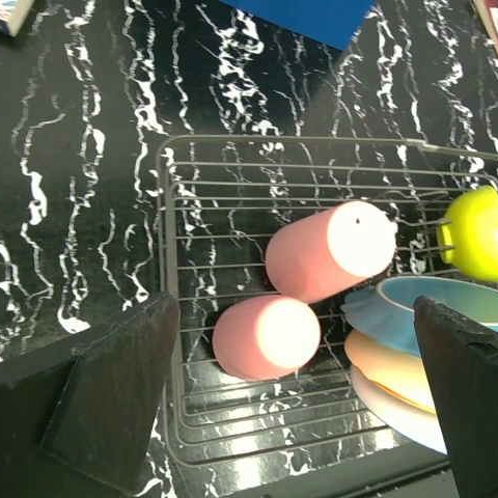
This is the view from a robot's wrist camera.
Distance from the jaw tips to the pink cup at column 266, row 336 along the approach axis?

6.2 centimetres.

What's the range from the camera to the dish rack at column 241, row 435?

39.6 centimetres.

Q: lateral offset of the pink cup at column 266, row 336 from the end effector's fingertips.

Left: 2.6 centimetres.

Give the horizontal offset in the image from the fingertips to the dish rack.

Left: 6.0 centimetres.

